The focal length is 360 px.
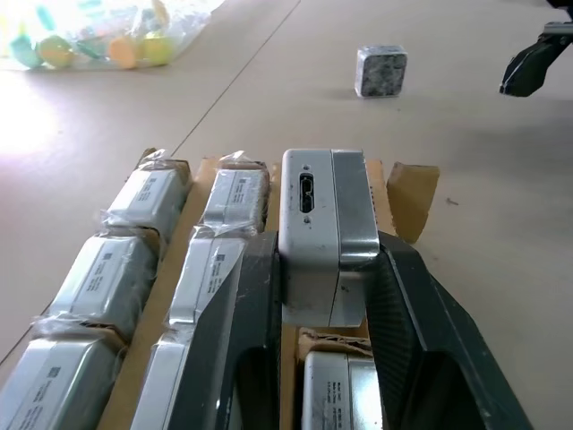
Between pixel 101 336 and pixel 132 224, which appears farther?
pixel 132 224

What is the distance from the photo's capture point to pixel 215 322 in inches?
2.56

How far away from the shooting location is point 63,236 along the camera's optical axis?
0.208 metres

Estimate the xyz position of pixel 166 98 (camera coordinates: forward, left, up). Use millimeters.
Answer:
(333, 113, 111)

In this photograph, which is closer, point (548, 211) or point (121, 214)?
point (121, 214)

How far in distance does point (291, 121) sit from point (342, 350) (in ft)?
0.742

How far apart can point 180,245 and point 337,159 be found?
94 millimetres

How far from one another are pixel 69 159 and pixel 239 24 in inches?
12.35

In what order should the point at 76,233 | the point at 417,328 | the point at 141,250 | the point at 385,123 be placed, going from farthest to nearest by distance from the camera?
the point at 385,123 → the point at 76,233 → the point at 141,250 → the point at 417,328

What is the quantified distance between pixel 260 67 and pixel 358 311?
1.124 feet

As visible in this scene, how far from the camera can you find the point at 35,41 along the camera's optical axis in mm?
343

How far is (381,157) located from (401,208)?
0.273 feet

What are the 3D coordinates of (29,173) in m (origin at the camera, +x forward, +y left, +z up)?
(0.253, 0.185, 0.031)

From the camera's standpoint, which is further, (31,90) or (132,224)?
(31,90)

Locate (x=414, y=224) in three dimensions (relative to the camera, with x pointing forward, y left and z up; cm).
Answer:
(19.8, -7.1, -0.4)

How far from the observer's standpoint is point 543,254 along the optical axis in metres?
0.194

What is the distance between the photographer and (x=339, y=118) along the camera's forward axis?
305 millimetres

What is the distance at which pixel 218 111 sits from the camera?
0.319 metres

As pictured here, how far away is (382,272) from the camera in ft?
0.259

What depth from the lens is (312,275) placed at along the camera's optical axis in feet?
0.274

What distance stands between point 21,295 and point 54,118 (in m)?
0.192

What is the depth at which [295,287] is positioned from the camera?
0.286ft

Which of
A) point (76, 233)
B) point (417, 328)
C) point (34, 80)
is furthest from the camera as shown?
point (34, 80)
